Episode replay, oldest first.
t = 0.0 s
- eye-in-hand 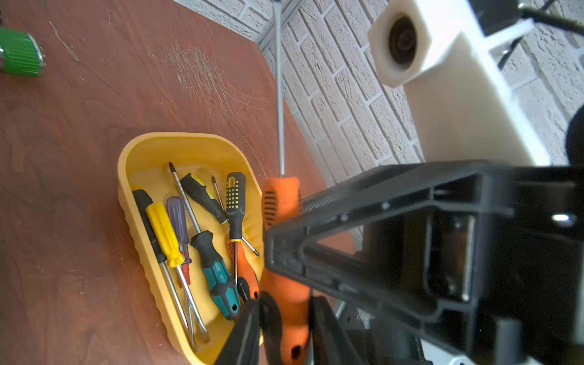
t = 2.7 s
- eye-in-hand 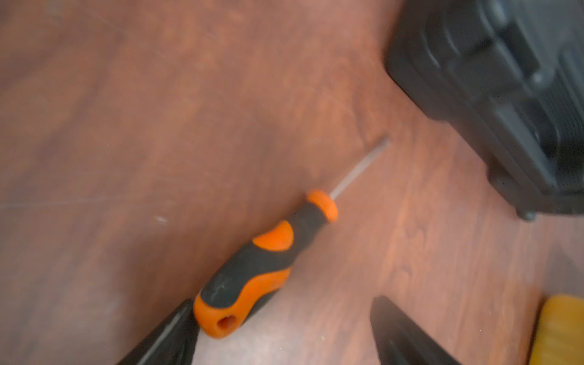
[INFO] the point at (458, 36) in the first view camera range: 0.07 meters.
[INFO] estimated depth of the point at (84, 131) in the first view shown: 0.24 meters.
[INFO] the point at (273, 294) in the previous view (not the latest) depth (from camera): 0.08 meters.
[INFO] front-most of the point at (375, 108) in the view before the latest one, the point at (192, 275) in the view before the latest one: The point at (192, 275) in the view before the latest one.
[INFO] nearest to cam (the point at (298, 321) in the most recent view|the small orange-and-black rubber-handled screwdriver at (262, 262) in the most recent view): The small orange-and-black rubber-handled screwdriver at (262, 262) in the most recent view.
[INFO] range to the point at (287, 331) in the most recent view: 0.12 meters.
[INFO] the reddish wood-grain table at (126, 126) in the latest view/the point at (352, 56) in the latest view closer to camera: The reddish wood-grain table at (126, 126) in the latest view.
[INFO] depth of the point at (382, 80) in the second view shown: 0.15 meters.
